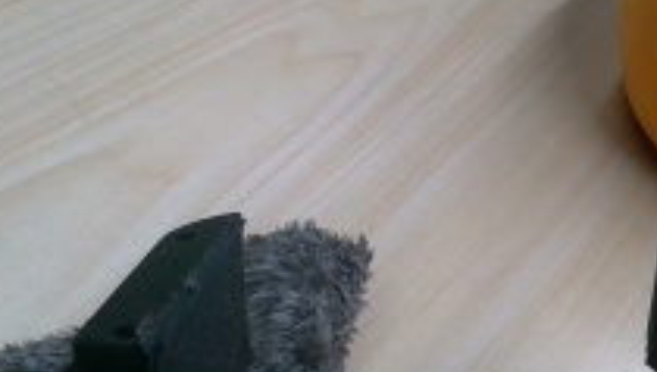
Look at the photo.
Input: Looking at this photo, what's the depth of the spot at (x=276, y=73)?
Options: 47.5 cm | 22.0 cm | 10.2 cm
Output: 22.0 cm
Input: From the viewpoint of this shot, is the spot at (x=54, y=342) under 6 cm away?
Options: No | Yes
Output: No
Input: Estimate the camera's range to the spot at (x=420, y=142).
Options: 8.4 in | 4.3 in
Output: 8.4 in
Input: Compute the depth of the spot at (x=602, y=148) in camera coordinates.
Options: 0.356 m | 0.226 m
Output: 0.226 m
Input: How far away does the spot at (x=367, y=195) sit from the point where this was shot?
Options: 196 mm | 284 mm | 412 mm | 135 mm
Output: 196 mm
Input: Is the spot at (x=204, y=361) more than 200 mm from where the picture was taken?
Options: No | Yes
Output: No
